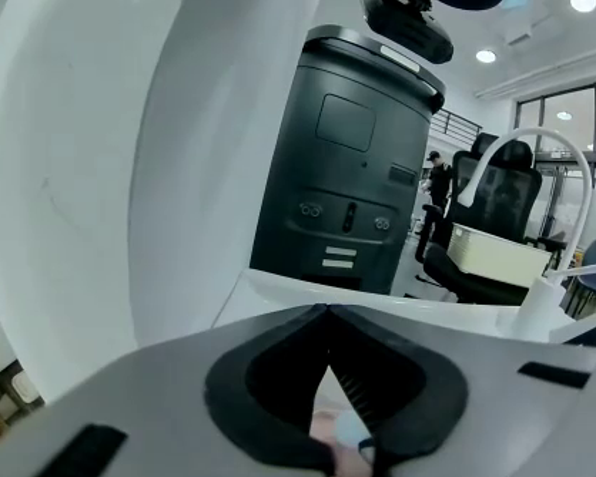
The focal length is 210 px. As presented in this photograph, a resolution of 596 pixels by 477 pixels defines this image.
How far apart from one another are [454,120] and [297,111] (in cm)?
700.8

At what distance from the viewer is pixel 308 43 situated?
40.9 centimetres

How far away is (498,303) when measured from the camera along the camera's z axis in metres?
0.554

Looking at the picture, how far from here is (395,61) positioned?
39.5 centimetres

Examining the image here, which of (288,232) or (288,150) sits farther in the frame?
(288,232)

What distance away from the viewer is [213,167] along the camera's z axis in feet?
0.386

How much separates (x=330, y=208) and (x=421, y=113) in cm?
42.0

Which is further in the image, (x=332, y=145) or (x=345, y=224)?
(x=345, y=224)

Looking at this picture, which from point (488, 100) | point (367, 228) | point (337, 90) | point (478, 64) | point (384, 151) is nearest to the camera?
point (337, 90)

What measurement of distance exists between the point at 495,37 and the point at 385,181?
20.966ft

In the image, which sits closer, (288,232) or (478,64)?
(288,232)

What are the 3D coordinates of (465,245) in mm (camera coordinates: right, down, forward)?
(554, 42, 596)

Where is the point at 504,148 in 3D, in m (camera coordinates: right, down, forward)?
(1.125, -0.456, 0.793)

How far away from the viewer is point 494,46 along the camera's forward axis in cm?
259.2

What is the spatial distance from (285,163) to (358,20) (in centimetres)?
604.7

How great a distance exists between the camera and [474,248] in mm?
573

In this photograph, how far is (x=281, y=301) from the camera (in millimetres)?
256

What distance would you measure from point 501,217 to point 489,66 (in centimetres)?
635.8

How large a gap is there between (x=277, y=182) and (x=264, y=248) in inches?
7.12

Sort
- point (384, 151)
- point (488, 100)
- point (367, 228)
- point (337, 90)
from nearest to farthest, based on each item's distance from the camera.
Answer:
1. point (337, 90)
2. point (384, 151)
3. point (367, 228)
4. point (488, 100)

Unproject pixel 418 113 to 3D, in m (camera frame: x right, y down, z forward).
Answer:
(0.362, -0.375, 0.516)

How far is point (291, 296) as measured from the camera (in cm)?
26.2

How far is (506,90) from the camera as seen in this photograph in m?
3.297
